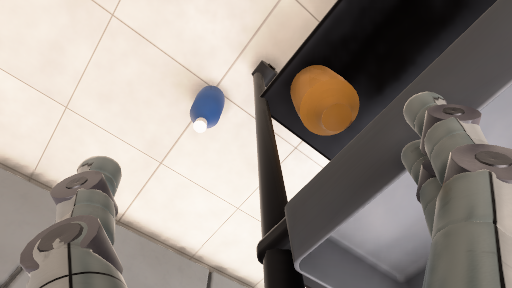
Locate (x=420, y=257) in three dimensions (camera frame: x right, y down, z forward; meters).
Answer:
(0.157, 0.109, 0.259)

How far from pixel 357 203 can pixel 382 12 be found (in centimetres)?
58.6

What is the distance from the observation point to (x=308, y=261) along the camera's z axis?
193 millimetres

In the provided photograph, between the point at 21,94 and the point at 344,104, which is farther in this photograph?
the point at 21,94

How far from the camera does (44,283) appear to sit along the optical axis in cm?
6.3

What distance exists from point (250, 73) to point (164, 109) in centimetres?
37.1

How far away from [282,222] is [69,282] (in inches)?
8.50

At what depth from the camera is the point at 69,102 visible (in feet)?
3.459

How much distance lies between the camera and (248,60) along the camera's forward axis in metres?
0.997

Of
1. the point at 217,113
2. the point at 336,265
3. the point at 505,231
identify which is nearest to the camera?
the point at 505,231

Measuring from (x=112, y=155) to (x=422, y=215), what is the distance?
1.202 m

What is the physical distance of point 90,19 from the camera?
92.5 cm

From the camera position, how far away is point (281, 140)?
1149 mm

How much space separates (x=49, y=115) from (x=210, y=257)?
100.2 cm

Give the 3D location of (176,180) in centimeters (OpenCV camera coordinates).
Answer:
(-36.1, 16.6, 122.9)

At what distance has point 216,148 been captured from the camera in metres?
1.160

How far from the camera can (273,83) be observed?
66.2cm

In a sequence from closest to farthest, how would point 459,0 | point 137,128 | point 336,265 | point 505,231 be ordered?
point 505,231
point 336,265
point 459,0
point 137,128

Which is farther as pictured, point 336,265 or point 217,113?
point 217,113

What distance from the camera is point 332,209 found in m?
0.174

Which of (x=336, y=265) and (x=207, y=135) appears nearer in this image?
(x=336, y=265)

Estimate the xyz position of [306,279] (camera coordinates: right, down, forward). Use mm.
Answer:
(51, 137, 274)

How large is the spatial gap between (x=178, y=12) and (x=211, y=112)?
37.1 centimetres
